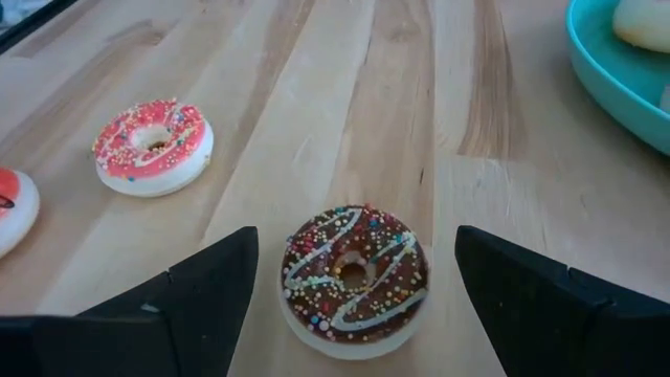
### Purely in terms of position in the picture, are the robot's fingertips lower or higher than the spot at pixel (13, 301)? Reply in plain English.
In the picture, the robot's fingertips appear higher than the spot at pixel (13, 301).

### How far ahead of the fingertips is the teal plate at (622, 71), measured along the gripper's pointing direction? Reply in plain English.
Along where the gripper points, the separation between its tips and the teal plate is 10cm.

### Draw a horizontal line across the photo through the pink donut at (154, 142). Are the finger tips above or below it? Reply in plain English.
The finger tips appear below the pink donut at (154, 142) in the photo.

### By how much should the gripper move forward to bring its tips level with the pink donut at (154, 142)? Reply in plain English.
The forward offset of the pink donut at (154, 142) from the gripper's fingertips along the approach axis is 6cm.

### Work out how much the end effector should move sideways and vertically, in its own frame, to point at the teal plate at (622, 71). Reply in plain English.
To line the gripper up with the teal plate at (622, 71) in its own frame, it should move 14cm right and 5cm up.

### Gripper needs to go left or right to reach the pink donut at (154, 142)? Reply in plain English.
Measured against the claw, the pink donut at (154, 142) lies left.

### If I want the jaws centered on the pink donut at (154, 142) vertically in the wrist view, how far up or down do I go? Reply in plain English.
On the wrist cam picture, the pink donut at (154, 142) is away from where the fingers aim, vertically, by 2cm up.

